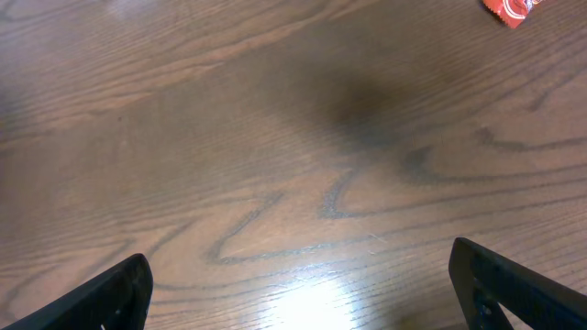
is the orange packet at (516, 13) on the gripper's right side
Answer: Yes
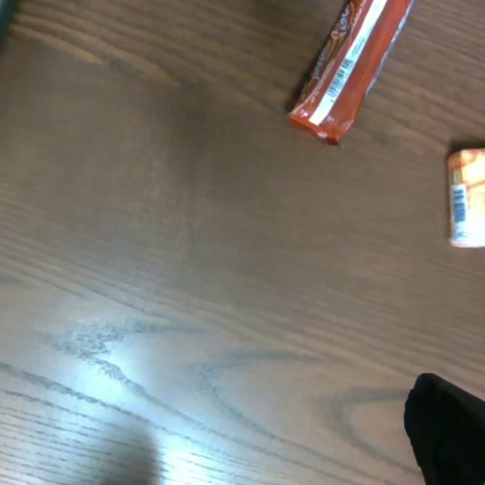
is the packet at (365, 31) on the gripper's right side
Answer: Yes
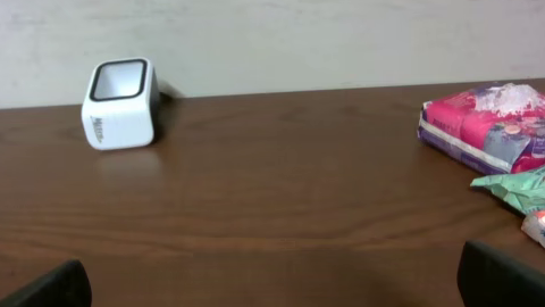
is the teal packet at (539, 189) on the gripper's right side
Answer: Yes
